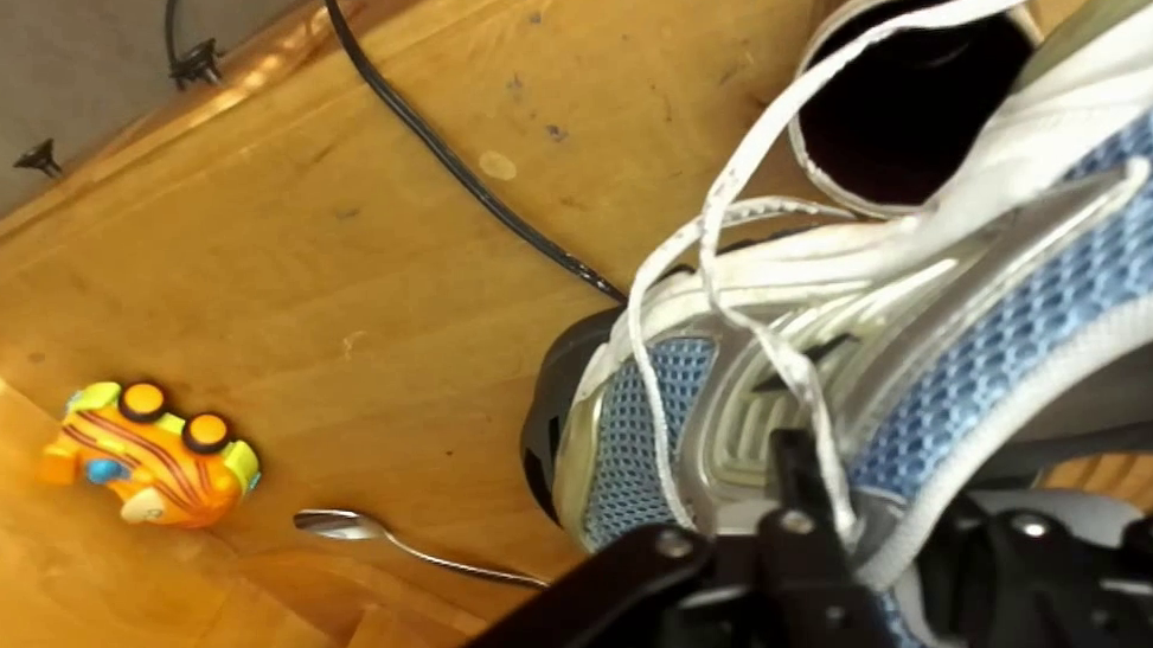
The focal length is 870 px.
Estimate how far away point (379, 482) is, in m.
0.617
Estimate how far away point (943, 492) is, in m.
0.135
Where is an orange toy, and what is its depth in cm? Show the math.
Location: (160, 451)
Endpoints: (124, 519), (177, 413)
Size in the image = √((177 − 124)² + (519 − 413)²) = 119 px
Real size ≈ 7.8 cm
Distance = focal length × real size / size in the image = 870 × 7.8 / 119 = 57.0 cm
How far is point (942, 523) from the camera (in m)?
0.131
